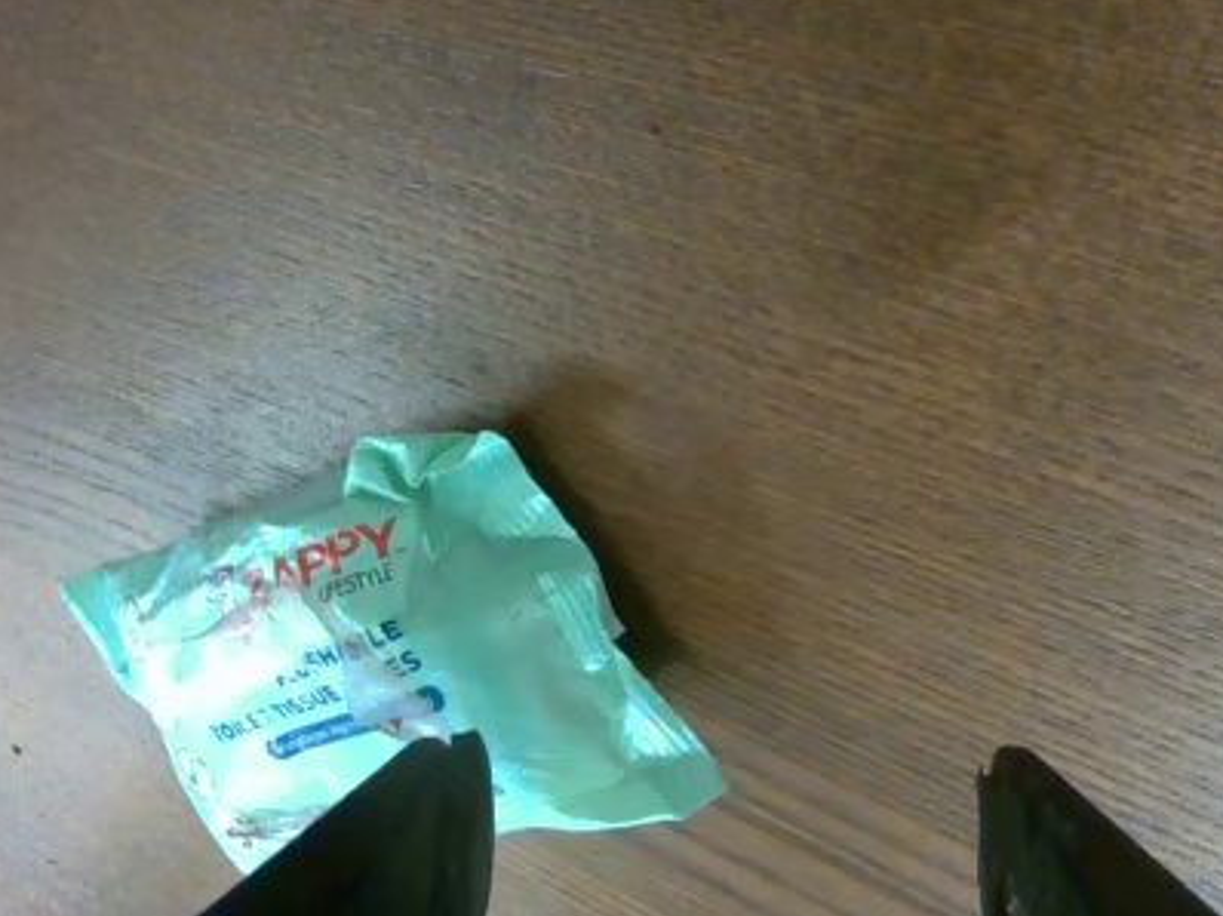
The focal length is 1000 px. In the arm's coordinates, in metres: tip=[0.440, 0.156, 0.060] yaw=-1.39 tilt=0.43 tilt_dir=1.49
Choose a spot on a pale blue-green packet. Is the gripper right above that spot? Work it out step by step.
Pale blue-green packet: at (376, 616)
Going straight down, the gripper lands at: (890, 537)
Gap right in the image ≈ -0.075 m
Gap up in the image ≈ -0.015 m
Image right, in the arm's axes = (cos(yaw), sin(yaw)) = (cos(-1.39), sin(-1.39)) = (0.180, -0.984)
Image up, in the arm's axes = (-sin(yaw), cos(yaw)) = (0.984, 0.180)
Move = gap right * image right + gap up * image up = -0.075 * (0.180, -0.984) + (-0.015) * (0.984, 0.180) = (-0.028, 0.071) m
Target = tip + move = (0.440, 0.156) + (-0.028, 0.071) = (0.412, 0.227) m
Distance to move = sqrt((-0.028)^2 + 0.071^2) = 0.076 m
Lined up (within 0.02 m)? 0.076 >= 0.02, so no
